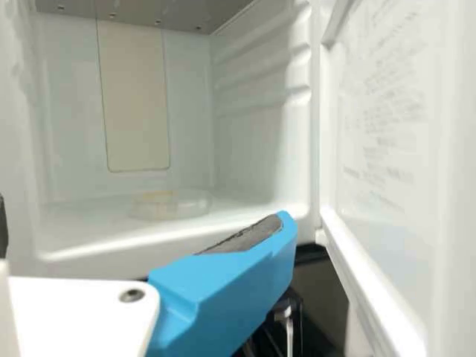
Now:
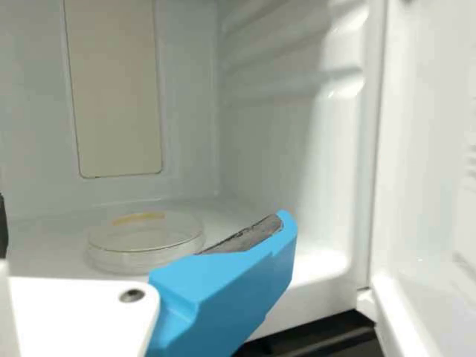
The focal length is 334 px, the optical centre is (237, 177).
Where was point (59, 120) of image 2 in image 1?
[92, 127]
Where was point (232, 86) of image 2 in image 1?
[223, 101]
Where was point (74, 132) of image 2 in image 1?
[103, 136]
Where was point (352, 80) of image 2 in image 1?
[304, 94]
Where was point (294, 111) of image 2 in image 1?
[270, 115]
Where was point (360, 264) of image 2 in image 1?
[313, 208]
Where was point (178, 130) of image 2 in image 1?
[182, 135]
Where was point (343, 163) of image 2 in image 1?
[301, 145]
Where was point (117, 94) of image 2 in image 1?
[136, 108]
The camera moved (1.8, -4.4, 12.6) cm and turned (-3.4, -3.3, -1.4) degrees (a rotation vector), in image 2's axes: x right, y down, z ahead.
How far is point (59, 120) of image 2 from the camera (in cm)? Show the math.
Match in image 1: (92, 127)
Lens distortion: small
Without the rotation = (92, 127) rotated by (3.4, 3.3, 1.4) degrees = (114, 105)
Disparity in x = 114 − 59 = 55 px
Pixels from centre = 114 − 237 = -123 px
Depth = (focal length × move right − pixels from centre × move ahead) / disparity = (334 × 1.8 − (-123) × 12.6) / 55 = (601.2 − (-1549.8)) / 55 = 2151 / 55 = 39.1 cm
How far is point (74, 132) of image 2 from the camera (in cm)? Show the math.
Match in image 1: (103, 136)
Lens distortion: small
Without the rotation = (103, 136) rotated by (3.4, 3.3, 1.4) degrees = (125, 114)
Disparity in x = 125 − 74 = 51 px
Pixels from centre = 125 − 237 = -112 px
Depth = (focal length × move right − pixels from centre × move ahead) / disparity = (334 × 1.8 − (-112) × 12.6) / 51 = (601.2 − (-1411.2)) / 51 = 2012.4 / 51 = 39.5 cm
